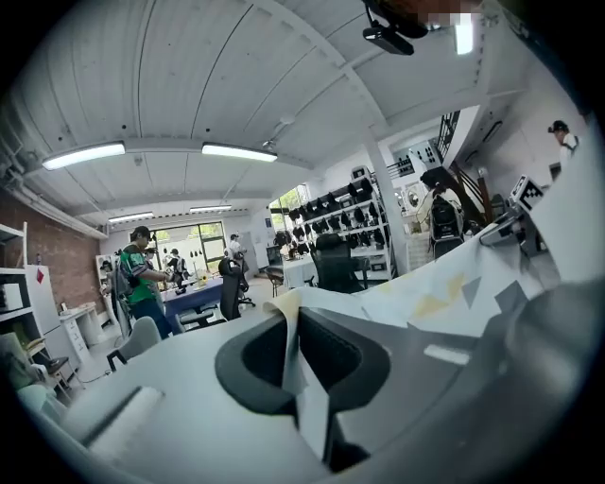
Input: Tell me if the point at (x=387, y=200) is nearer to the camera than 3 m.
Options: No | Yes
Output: Yes
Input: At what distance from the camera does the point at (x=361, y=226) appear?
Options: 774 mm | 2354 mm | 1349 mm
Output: 2354 mm
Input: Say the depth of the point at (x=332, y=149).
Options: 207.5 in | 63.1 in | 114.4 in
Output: 114.4 in
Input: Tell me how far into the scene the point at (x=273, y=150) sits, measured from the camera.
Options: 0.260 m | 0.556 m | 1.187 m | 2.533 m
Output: 2.533 m
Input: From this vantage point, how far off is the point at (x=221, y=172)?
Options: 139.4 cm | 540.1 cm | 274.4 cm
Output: 274.4 cm
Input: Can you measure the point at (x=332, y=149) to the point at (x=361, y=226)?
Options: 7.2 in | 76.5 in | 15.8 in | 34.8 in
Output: 76.5 in
